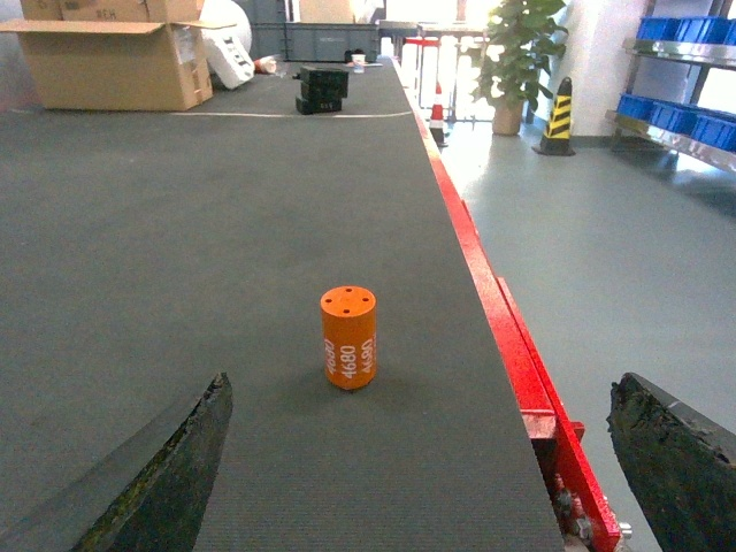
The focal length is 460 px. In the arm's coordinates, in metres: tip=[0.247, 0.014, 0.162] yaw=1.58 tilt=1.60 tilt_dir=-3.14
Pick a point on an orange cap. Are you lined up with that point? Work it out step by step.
Orange cap: pixel (347, 336)
Where the gripper would land if it went straight down: below the image
Error right in the image ≈ -0.034 m
Error up in the image ≈ 0.219 m
Image right, in the arm's axes = (cos(yaw), sin(yaw)) = (cos(1.58), sin(1.58)) = (-0.009, 1.000)
Image up, in the arm's axes = (-sin(yaw), cos(yaw)) = (-1.000, -0.009)
Move = error right × image right + error up × image up = -0.034 × (-0.009, 1.000) + 0.219 × (-1.000, -0.009) = (-0.219, -0.036) m
Target = tip + move = (0.247, 0.014) + (-0.219, -0.036) = (0.028, -0.022) m
Distance to move = √((-0.219)² + (-0.036)²) = 0.222 m
Lined up (within 0.02 m)? 0.222 ≥ 0.02, so no
